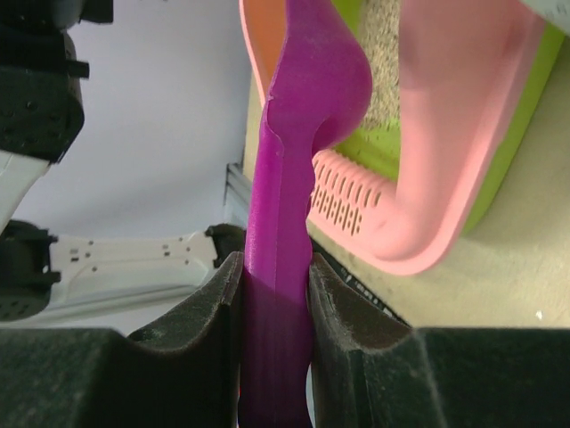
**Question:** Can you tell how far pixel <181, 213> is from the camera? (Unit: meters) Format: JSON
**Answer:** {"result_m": 0.839}

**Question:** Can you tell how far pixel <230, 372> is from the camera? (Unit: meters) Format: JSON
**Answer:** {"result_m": 0.090}

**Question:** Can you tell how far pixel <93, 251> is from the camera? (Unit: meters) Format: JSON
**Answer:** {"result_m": 0.438}

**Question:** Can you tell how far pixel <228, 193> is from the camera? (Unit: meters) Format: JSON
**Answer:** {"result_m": 0.854}

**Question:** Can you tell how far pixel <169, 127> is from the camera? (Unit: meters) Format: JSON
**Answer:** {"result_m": 0.747}

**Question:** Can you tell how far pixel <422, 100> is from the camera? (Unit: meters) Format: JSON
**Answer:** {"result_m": 0.222}

